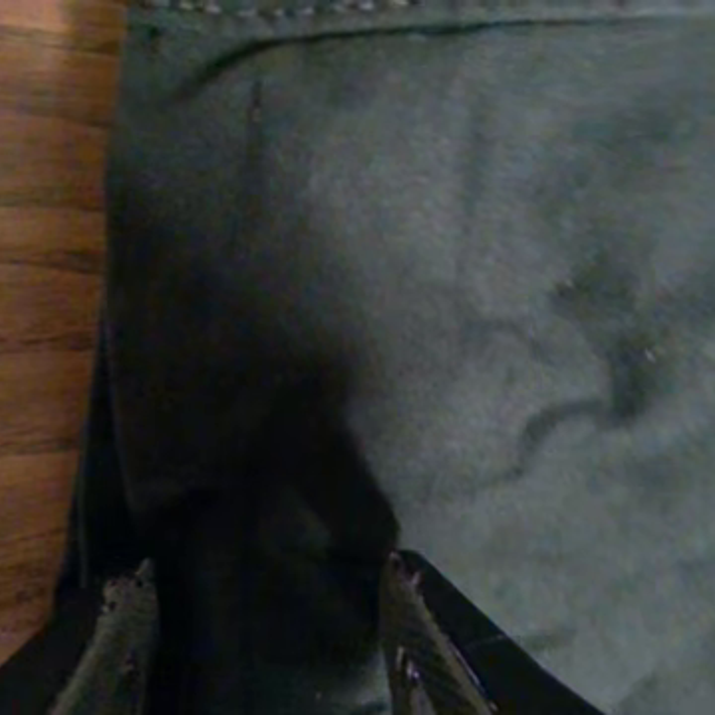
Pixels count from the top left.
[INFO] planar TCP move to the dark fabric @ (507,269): Right by 4.4 cm; up by 3.5 cm.
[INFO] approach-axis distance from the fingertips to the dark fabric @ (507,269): 4.2 cm.
